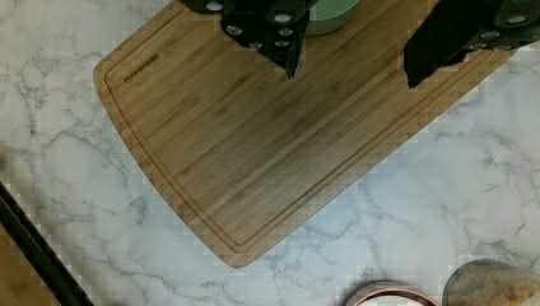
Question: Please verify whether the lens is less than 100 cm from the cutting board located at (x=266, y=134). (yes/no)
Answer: Yes

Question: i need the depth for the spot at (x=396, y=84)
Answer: 43.8 cm

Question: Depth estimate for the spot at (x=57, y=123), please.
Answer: 48.1 cm

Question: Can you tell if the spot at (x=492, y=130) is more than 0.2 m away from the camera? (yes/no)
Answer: Yes

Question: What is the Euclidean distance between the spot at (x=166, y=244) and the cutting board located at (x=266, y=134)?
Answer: 17.1 cm

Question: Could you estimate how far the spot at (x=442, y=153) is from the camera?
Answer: 43.5 cm

